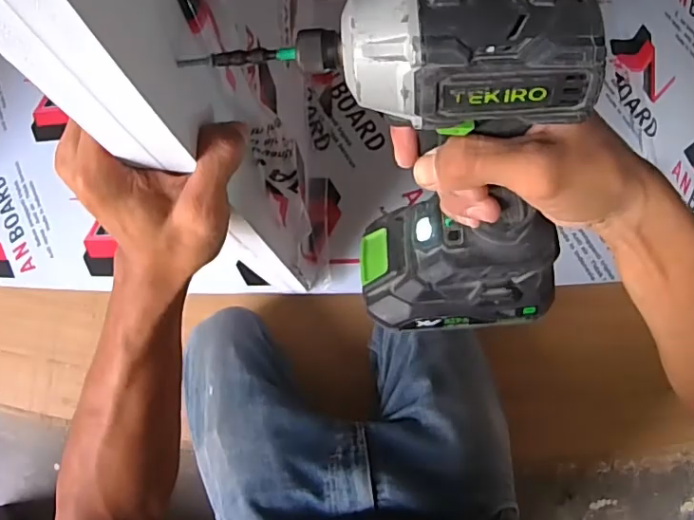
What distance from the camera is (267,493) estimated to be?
576 mm

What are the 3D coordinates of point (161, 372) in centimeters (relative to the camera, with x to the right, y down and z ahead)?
(-11.2, 7.1, 34.3)

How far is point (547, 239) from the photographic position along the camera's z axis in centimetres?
32.5

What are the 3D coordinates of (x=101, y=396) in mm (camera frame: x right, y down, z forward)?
(-150, 88, 336)

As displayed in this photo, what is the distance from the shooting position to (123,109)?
0.673 feet

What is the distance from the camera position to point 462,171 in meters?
0.247

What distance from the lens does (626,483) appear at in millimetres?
816

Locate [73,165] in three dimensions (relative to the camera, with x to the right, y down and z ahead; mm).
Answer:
(-130, -42, 256)

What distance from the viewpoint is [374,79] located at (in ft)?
0.687

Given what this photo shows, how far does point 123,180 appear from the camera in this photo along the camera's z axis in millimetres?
260

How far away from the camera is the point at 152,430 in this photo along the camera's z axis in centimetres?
35.1

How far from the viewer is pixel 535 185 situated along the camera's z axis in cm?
24.0

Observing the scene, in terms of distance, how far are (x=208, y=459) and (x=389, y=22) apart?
21.81 inches
